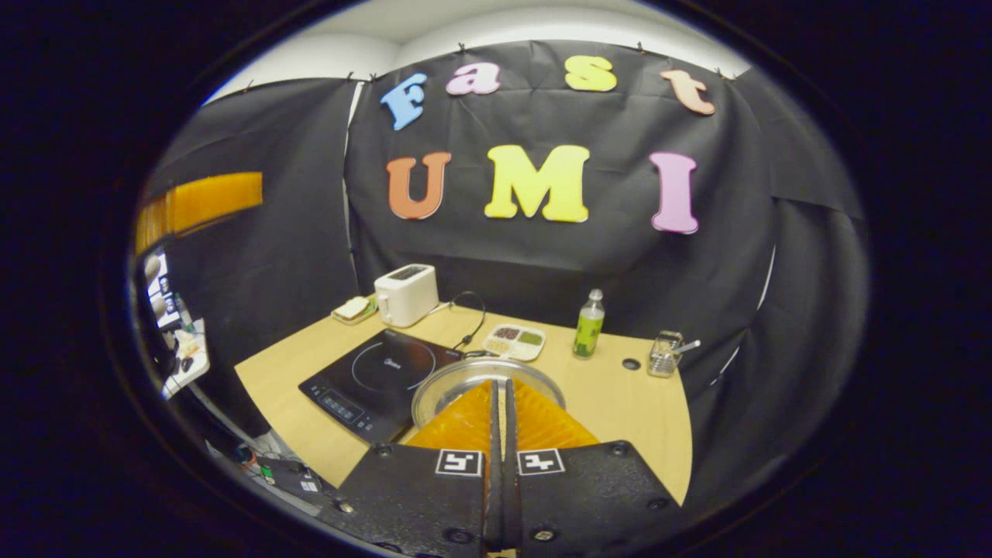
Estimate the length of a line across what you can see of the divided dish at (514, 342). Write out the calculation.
Real span ≈ 16.1 cm
Edge pixels: (487, 336), (542, 347)
Apparent span = √((542 - 487)² + (347 - 336)²) = 56 px
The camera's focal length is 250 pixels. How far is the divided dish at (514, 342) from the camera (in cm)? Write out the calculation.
Depth = focal length × real span / apparent span = 250 × 16.1 / 56 = 71.9 cm
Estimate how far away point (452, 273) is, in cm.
95.2
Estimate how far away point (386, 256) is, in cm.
102.6
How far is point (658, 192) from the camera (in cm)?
62.5
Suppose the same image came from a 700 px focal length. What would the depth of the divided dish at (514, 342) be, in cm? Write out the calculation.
Depth = focal length × real span / apparent span = 700 × 16.1 / 56 = 201.3 cm
